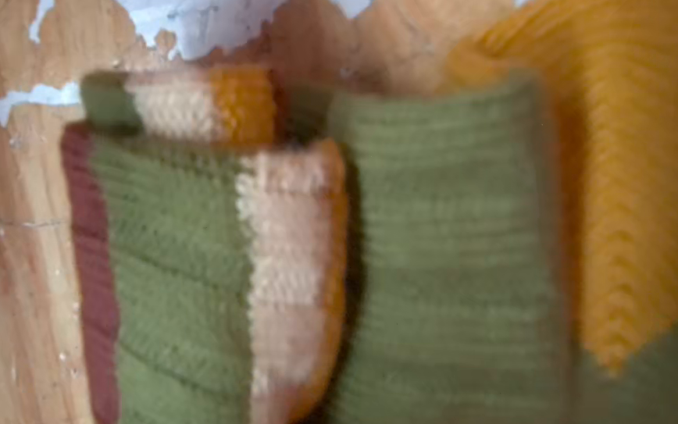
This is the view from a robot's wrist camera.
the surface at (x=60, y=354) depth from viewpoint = 107 mm.
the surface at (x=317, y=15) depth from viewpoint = 88 mm.
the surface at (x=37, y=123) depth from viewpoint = 96 mm.
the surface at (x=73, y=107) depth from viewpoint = 95 mm.
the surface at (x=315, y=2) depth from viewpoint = 88 mm.
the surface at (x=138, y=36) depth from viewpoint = 91 mm.
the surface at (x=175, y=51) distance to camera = 91 mm.
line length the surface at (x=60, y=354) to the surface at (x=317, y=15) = 85 mm.
